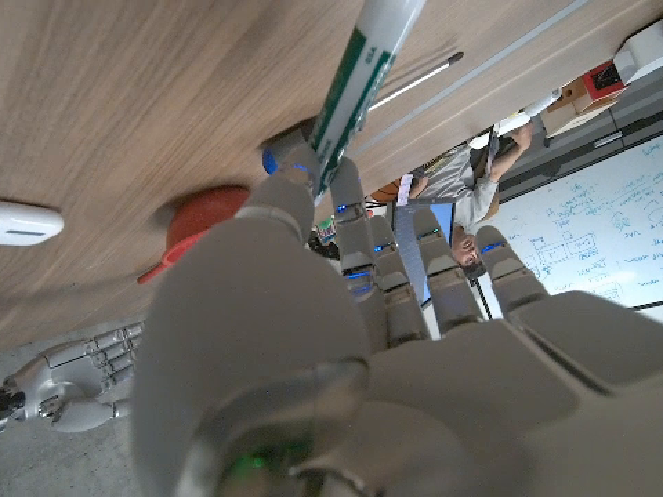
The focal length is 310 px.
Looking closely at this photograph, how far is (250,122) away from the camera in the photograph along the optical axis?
28.0 cm

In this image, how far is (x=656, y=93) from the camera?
60.80 inches

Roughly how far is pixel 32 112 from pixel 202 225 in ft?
0.53

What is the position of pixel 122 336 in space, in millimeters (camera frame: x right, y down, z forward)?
(-341, 132, 500)

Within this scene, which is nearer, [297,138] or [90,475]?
[297,138]

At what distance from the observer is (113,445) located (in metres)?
0.87

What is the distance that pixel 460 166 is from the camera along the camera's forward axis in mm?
1654

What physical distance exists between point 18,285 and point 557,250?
7.212ft

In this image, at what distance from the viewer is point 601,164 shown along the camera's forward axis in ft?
5.34

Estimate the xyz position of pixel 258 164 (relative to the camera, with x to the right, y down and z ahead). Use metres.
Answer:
(-0.084, -0.089, 0.363)

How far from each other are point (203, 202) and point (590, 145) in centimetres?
208.0

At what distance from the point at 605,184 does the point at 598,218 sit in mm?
169

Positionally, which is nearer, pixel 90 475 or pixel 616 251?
pixel 90 475

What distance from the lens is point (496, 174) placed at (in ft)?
5.45

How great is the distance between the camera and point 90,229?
354mm

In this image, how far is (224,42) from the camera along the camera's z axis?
0.634ft

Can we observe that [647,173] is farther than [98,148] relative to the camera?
Yes

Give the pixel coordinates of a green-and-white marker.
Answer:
(363, 76)
